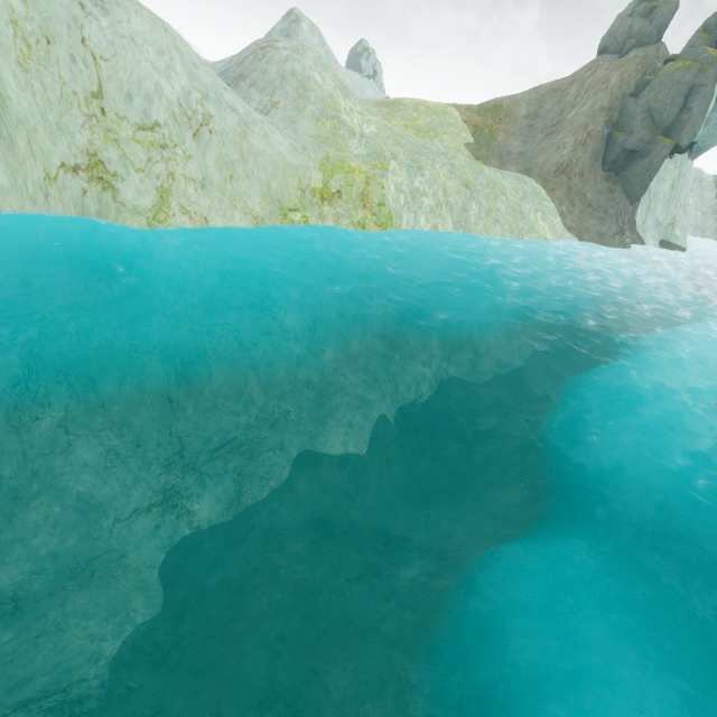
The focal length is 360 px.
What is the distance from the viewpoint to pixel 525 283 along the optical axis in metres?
25.6

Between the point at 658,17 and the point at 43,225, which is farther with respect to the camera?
the point at 658,17

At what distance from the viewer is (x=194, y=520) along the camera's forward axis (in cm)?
1309

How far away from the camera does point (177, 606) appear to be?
37.9 ft

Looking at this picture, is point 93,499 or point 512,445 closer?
point 93,499

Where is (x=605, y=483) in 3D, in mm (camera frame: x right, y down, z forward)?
(8689, 4394, 12609)

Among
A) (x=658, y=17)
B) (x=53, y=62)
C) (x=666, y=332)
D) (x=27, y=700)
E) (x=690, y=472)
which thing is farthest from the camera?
(x=658, y=17)

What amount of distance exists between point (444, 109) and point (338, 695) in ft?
145

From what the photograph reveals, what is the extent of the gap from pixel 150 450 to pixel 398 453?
11.0 meters

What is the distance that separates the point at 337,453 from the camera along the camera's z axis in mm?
15305

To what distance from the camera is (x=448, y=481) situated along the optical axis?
1864cm

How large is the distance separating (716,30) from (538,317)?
31844 millimetres

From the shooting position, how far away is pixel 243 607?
11344 millimetres

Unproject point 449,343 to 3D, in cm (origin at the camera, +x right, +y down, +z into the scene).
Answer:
(548, -91, 2152)

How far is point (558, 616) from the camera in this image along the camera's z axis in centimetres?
821

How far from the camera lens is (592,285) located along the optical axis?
30391 mm

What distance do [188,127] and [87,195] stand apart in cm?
548

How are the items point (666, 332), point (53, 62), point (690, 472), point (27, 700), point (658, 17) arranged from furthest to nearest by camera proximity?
point (658, 17)
point (666, 332)
point (53, 62)
point (690, 472)
point (27, 700)

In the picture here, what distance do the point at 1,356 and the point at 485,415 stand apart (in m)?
21.7

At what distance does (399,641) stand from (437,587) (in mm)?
1856

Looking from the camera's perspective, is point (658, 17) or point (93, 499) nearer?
point (93, 499)

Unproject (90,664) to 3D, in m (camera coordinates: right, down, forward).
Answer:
(-6.92, 7.90, 9.24)

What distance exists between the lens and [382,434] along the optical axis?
17.3 metres
